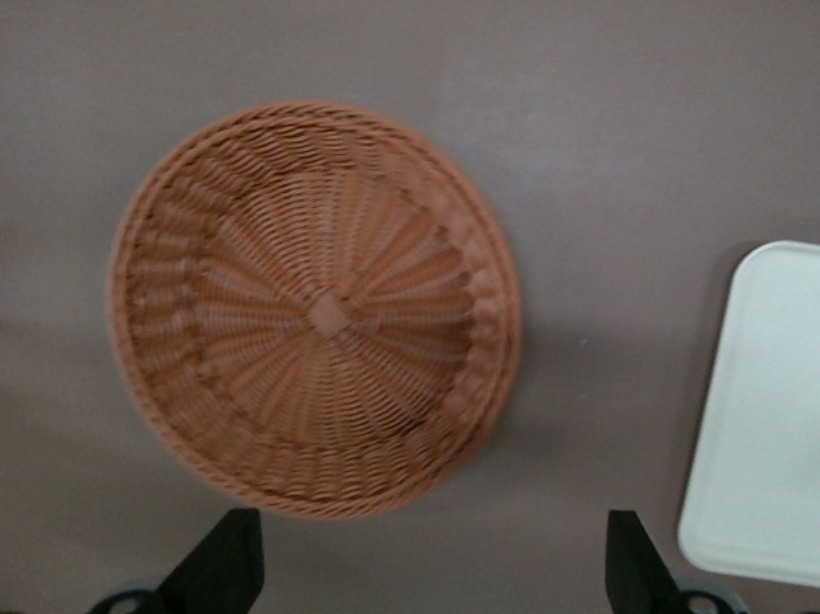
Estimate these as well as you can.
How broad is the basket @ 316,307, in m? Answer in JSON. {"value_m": 0.290}
